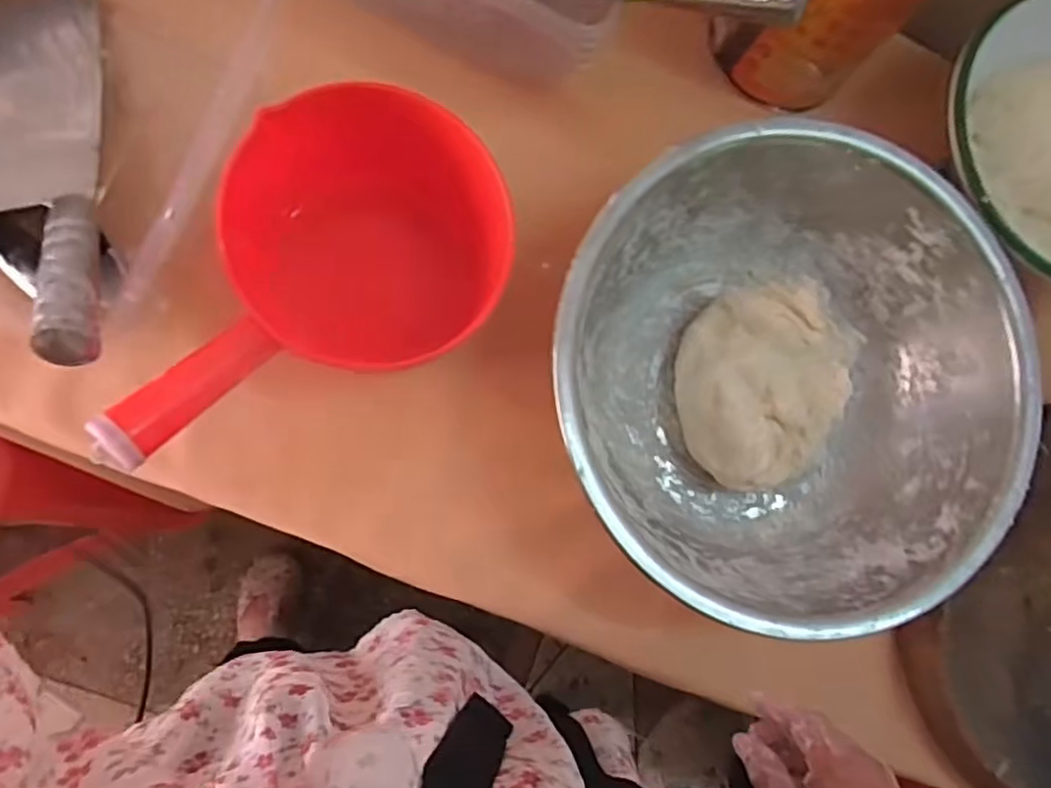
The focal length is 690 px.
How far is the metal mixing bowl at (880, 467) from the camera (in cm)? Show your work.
Edges: (796, 117), (796, 639)
Actual span ≈ 38.5 cm
Span in the image = 639 − 117 = 522 px
Distance from the camera = focal length × actual span ÷ span in the image = 690 × 38.5 ÷ 522 = 50.9 cm
